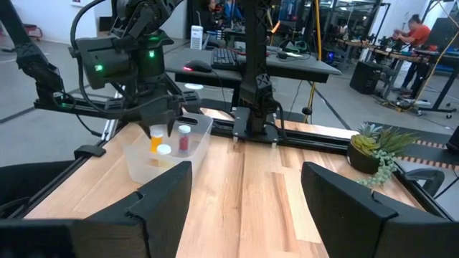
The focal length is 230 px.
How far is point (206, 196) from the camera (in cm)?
44.2
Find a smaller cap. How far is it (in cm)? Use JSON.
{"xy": [163, 149], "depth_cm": 44.8}
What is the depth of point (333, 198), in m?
0.080
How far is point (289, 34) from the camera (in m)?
1.333
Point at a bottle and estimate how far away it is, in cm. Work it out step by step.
Pixel: (183, 128)
Opposite edges: (184, 125), (184, 153)
Size in pixels = 153 − 125 = 28 px
Physical size ≈ 6.4 cm
Distance = focal length × physical size ÷ size in pixels = 230 × 6.4 ÷ 28 = 52.6 cm
